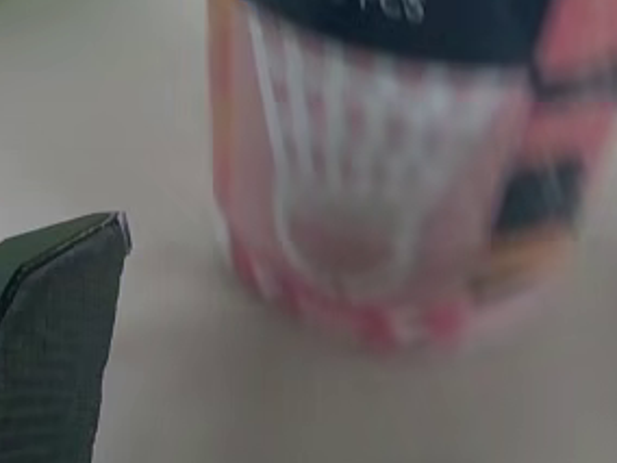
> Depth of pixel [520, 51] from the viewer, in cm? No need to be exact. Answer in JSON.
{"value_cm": 10}
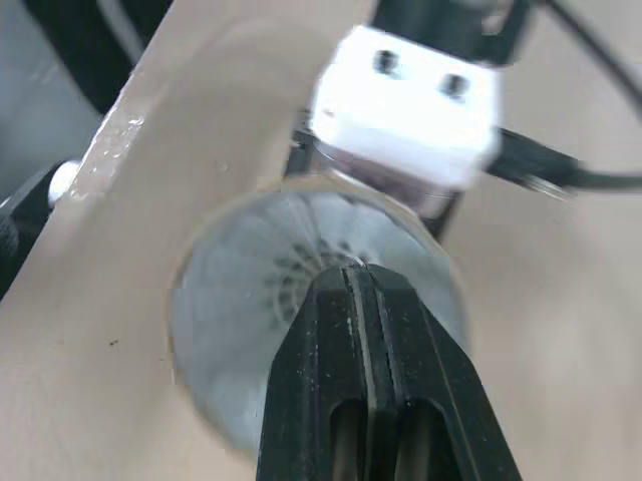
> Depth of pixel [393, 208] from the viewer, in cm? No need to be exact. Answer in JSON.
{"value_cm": 11}
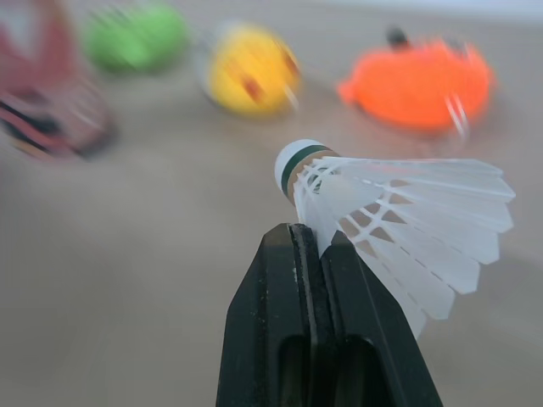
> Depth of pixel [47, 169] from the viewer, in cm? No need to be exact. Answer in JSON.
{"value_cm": 21}
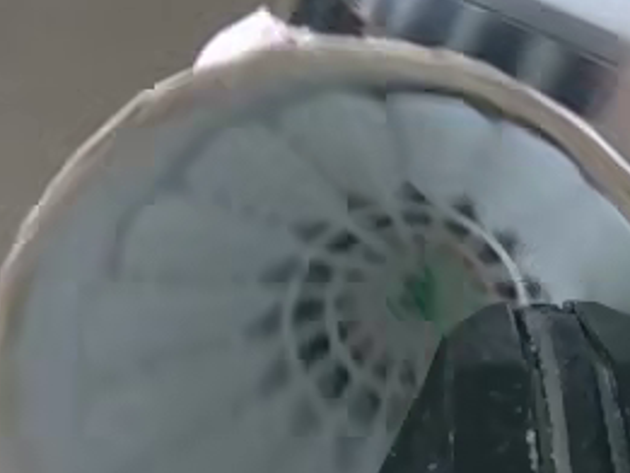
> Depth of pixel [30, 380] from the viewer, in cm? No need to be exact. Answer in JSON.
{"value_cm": 10}
